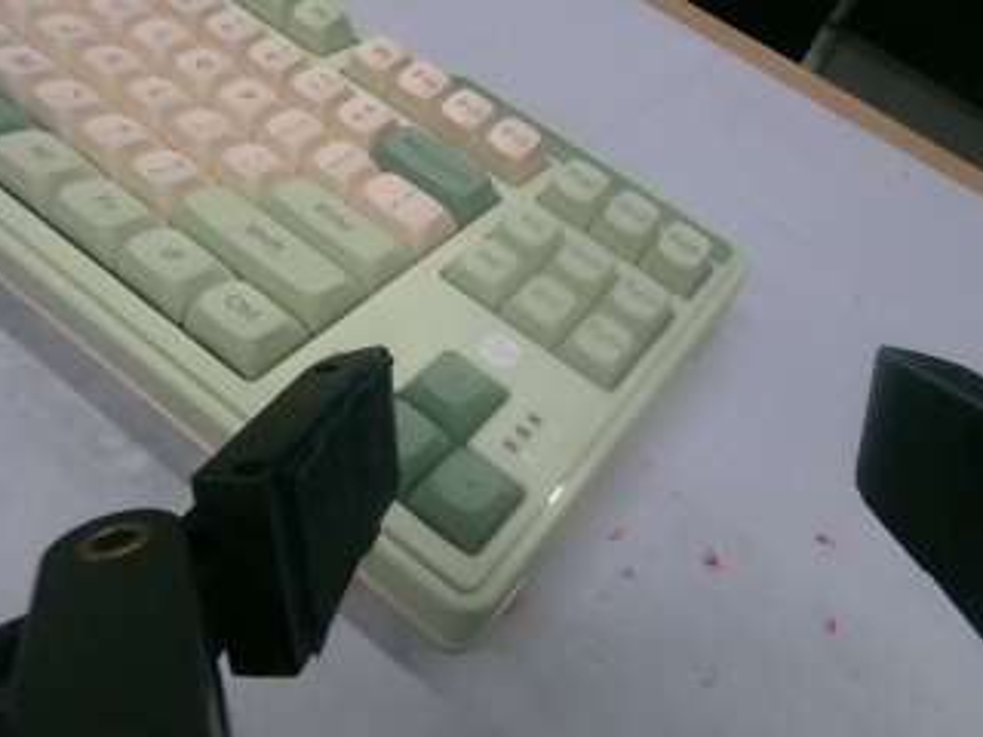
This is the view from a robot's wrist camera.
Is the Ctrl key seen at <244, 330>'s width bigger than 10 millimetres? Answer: yes
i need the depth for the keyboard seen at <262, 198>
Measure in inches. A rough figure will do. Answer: The camera is 7 inches from the keyboard seen at <262, 198>.
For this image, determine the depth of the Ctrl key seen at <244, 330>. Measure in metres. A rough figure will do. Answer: The depth is 0.15 metres.
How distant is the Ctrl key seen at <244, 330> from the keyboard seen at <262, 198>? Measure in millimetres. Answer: I get 50 millimetres.
